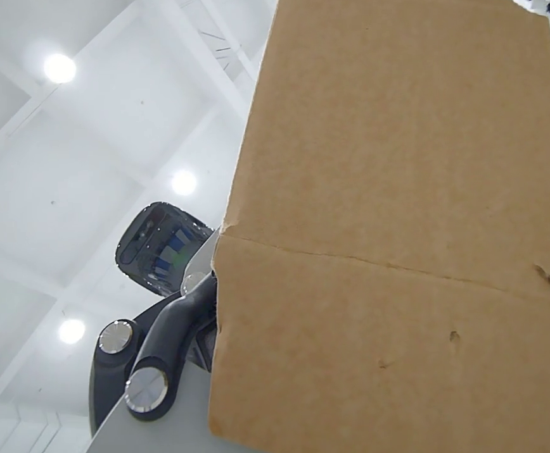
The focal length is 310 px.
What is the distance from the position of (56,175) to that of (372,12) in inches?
148.48

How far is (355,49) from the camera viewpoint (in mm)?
68

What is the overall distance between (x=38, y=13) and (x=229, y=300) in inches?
148.60

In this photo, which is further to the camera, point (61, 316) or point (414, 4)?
point (61, 316)

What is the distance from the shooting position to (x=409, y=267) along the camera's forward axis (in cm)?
5.4

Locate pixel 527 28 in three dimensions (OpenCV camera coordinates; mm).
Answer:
(63, -48, 65)

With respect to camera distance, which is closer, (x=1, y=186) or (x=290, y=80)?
(x=290, y=80)

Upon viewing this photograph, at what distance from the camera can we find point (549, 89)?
0.062 metres

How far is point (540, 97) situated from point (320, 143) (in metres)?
0.052

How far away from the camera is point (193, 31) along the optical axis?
9.513 ft

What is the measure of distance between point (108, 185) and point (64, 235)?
0.707 metres

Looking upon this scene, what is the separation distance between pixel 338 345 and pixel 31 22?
12.387 feet

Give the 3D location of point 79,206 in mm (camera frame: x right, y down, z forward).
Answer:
(-2163, -213, 3268)

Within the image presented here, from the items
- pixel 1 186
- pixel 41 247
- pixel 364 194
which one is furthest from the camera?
pixel 41 247

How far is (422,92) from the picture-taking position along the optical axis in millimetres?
63

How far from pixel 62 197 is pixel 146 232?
10.945 feet

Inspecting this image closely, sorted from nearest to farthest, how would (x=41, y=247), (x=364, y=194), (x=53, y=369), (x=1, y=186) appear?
1. (x=364, y=194)
2. (x=1, y=186)
3. (x=41, y=247)
4. (x=53, y=369)

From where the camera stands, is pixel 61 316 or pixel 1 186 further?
pixel 61 316

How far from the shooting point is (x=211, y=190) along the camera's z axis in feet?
13.223

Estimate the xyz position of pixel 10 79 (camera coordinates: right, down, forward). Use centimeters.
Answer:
(-244.9, -133.1, 250.4)

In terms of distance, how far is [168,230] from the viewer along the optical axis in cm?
54.3

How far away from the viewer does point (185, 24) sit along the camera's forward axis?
2.853 metres

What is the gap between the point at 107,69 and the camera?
2.863m
